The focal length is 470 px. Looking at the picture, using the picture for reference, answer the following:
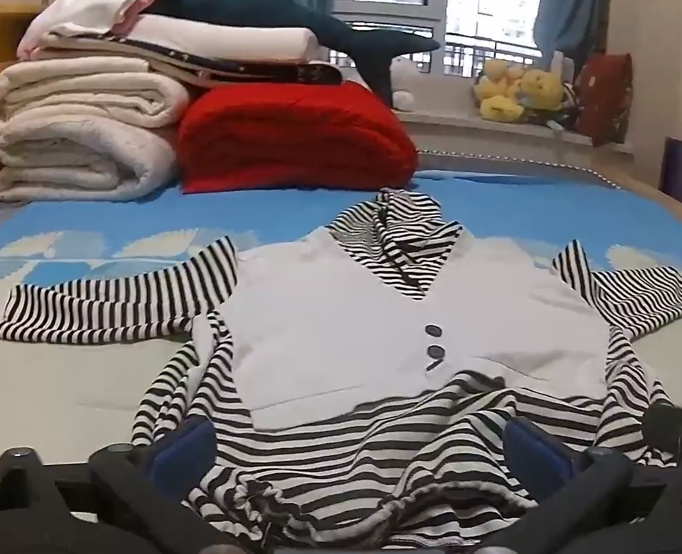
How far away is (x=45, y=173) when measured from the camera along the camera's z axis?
3.373 feet

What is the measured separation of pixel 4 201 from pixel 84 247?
1.853 ft

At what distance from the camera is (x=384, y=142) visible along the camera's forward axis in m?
1.059

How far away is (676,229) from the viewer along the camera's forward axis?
3.257 ft

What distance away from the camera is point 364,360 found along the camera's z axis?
0.480 metres

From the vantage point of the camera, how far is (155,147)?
1.028 m

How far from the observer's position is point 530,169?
1.431 meters

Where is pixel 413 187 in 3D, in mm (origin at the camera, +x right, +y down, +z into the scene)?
(185, -232, 1170)

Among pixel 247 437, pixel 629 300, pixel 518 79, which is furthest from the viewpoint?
pixel 518 79

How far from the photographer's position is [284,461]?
0.350 m

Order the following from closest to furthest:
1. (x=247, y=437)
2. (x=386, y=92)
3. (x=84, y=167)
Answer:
(x=247, y=437) < (x=84, y=167) < (x=386, y=92)

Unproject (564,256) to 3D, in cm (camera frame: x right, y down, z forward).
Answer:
(35.2, -3.7, 67.0)

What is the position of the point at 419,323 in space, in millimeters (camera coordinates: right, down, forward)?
(95, 56, 549)

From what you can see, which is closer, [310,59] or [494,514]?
[494,514]

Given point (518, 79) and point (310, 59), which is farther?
point (518, 79)

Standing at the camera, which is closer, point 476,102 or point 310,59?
point 310,59

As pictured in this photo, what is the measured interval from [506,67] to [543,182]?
641mm

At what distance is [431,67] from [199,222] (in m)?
1.882

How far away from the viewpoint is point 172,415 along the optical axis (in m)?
0.344

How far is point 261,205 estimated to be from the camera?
3.258ft

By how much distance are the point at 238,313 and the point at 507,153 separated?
1348mm

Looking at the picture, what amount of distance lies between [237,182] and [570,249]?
768mm

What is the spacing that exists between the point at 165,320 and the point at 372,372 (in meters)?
0.263
